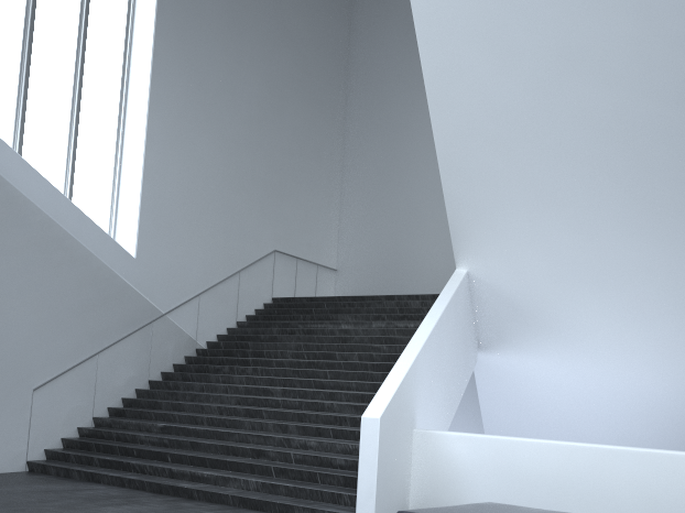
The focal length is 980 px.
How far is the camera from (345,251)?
25562 millimetres

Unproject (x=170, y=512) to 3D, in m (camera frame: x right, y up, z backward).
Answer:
(-2.02, -3.01, -11.42)

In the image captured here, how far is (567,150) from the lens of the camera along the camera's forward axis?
13102 mm

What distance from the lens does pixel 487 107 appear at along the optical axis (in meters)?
13.5

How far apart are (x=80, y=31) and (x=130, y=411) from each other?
6688 mm

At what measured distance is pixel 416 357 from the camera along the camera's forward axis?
12855 millimetres

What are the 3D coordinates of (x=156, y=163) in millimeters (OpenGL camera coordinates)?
(-3472, 1738, -18471)

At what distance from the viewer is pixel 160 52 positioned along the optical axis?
18.6m

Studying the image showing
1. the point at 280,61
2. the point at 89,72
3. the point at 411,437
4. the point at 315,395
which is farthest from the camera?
the point at 280,61

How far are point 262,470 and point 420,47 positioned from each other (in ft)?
20.2

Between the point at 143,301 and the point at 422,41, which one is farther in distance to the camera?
the point at 143,301

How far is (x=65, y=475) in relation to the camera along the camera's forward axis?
48.1ft

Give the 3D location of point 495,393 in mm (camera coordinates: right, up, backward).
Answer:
(3021, -2716, -19184)

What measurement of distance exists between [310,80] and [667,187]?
13.3 m

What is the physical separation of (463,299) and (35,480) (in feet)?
23.9

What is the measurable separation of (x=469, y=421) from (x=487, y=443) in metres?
10.5

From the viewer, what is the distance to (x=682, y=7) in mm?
10465

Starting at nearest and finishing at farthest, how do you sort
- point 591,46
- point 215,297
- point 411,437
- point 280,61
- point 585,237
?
1. point 591,46
2. point 411,437
3. point 585,237
4. point 215,297
5. point 280,61

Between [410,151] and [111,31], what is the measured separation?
884 centimetres

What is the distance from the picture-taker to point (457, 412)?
74.1 feet

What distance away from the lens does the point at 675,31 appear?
422 inches

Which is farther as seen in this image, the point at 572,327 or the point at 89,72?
the point at 89,72
